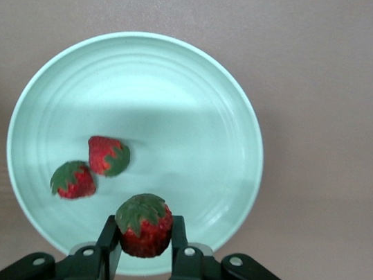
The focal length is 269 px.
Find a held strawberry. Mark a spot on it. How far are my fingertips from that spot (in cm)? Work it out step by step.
Where the fingertips would meet: pixel (144, 231), depth ≈ 16.4 cm
Held strawberry: pixel (144, 225), depth ≈ 13.9 cm
Forward = object depth - fingertip depth = 13.9 - 16.4 = -2.5 cm
Right of the fingertips ≈ 0.1 cm
Down from the fingertips ≈ -1.3 cm
Distance = sqrt(forward^2 + right^2 + down^2) = sqrt((-2.5)^2 + 0.1^2 + (-1.3)^2) = 2.8 cm
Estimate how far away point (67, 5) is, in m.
0.21
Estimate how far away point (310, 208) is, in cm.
24.3
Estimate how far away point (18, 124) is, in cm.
20.4
